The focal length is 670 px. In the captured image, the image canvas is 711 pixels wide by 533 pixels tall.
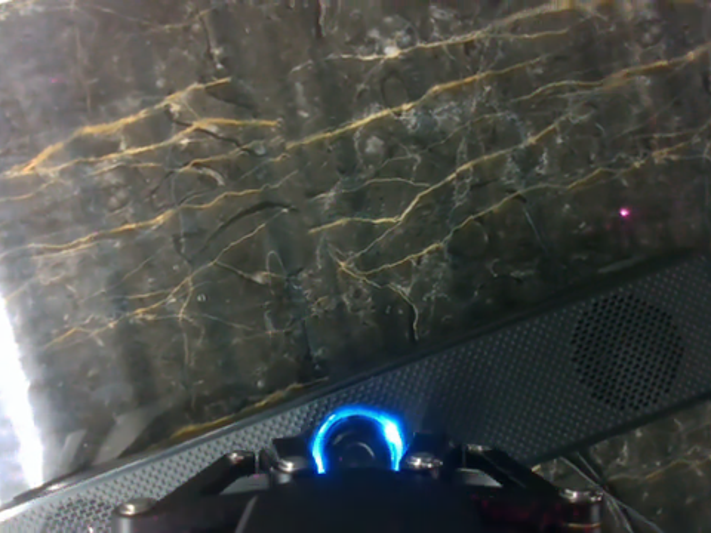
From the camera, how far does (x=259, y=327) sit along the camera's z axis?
330 mm

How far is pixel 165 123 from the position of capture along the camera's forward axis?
1.051ft

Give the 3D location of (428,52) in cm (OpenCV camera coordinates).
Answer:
(3.5, -10.1, 31.4)

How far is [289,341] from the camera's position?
0.331 meters

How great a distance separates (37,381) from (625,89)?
0.317 metres

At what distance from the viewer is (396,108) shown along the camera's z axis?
317 mm

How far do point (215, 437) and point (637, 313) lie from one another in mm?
177

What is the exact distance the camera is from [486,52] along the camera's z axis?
1.027 feet

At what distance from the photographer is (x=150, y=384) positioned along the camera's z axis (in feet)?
1.096

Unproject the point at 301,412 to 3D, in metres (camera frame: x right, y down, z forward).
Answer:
(-0.022, 0.059, 0.270)

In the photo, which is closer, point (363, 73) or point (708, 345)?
point (708, 345)

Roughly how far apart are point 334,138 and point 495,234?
0.297 ft

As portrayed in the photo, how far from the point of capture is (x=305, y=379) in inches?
13.08

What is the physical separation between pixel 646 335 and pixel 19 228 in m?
0.289

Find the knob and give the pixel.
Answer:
(359,441)

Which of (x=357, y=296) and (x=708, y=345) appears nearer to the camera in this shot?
(x=708, y=345)

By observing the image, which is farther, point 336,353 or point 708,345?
point 336,353

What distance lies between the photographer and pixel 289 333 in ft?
1.084
